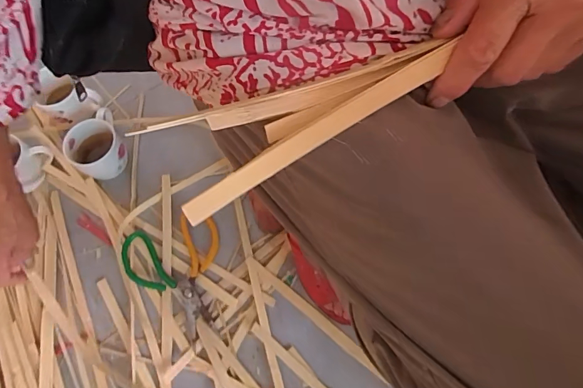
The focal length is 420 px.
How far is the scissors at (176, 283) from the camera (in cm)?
62.1
